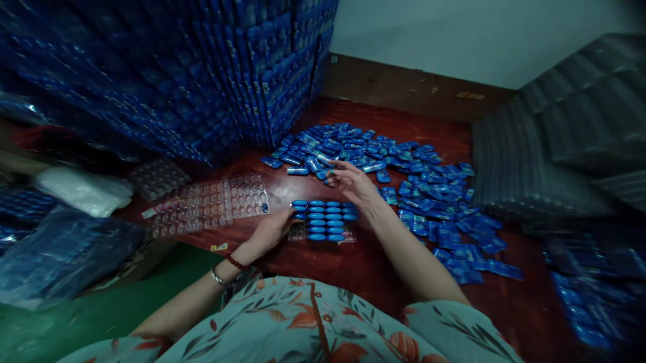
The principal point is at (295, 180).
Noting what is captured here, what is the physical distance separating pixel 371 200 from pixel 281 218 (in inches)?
6.95

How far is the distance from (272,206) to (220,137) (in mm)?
290

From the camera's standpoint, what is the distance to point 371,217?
30.6 cm

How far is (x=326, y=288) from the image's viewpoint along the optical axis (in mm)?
281

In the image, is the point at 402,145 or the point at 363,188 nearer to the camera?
the point at 363,188

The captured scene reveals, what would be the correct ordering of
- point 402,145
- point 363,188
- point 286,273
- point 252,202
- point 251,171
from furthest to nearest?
1. point 402,145
2. point 251,171
3. point 252,202
4. point 286,273
5. point 363,188

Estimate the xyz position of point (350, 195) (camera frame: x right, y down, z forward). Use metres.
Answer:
(0.112, 0.041, 0.326)

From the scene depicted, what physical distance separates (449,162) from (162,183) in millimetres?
910

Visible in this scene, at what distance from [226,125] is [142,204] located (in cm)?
35.6

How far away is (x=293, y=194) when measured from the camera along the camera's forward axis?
46.4cm

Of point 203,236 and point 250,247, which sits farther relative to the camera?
point 203,236

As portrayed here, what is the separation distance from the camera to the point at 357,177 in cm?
30.1

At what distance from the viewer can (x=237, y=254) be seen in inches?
12.07

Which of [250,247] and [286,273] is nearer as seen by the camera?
[250,247]

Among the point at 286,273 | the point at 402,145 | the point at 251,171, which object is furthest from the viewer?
the point at 402,145

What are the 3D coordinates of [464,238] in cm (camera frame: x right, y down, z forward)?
(45.7, 21.0, 43.1)

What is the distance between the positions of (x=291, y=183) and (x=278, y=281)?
1.004 feet

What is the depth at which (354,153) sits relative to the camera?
489 millimetres

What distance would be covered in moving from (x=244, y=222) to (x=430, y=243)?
486 millimetres

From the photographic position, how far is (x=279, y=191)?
0.471 m

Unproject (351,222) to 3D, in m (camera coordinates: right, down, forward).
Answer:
(0.143, 0.147, 0.412)

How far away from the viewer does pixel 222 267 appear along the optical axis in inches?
11.41

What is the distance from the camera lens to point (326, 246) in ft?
1.286
